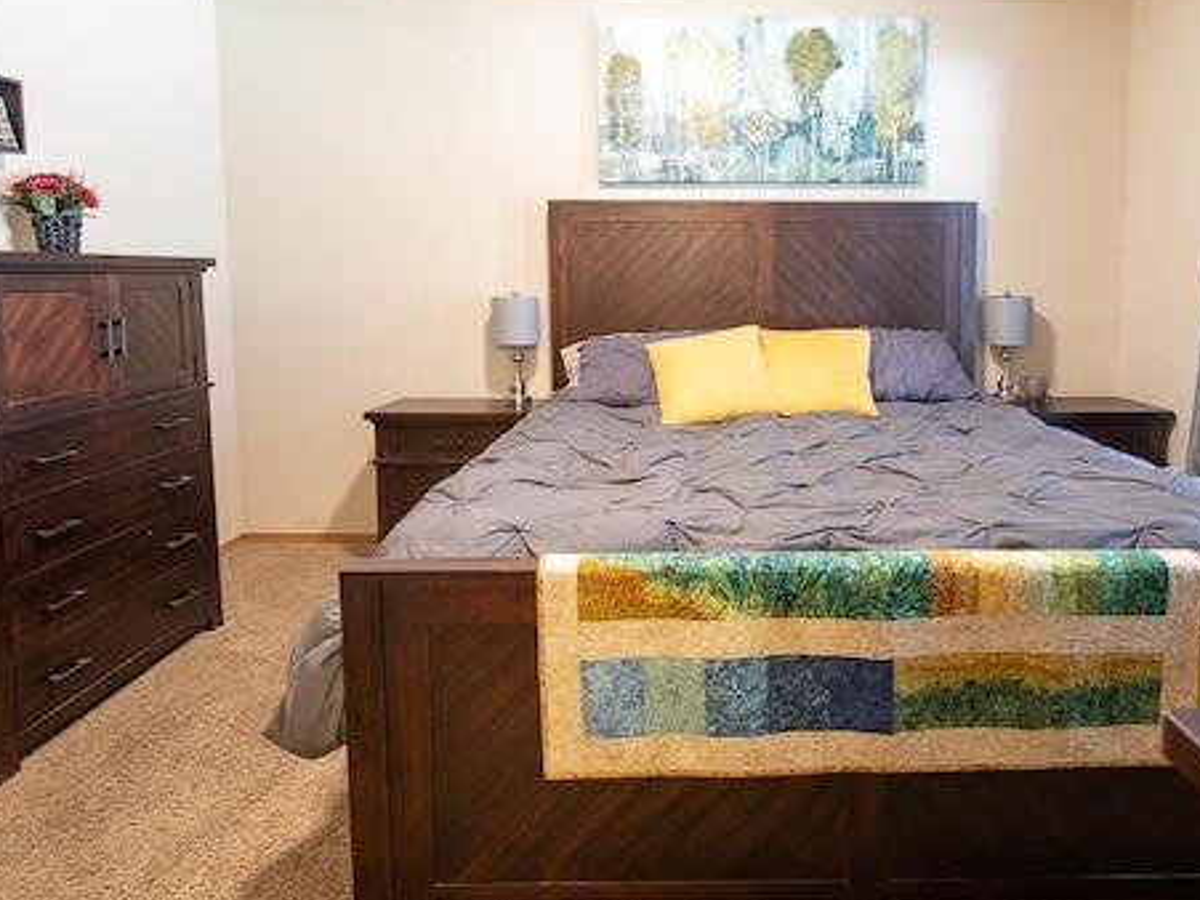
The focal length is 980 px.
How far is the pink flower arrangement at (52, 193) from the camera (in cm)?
287.5
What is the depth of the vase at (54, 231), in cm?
287.5
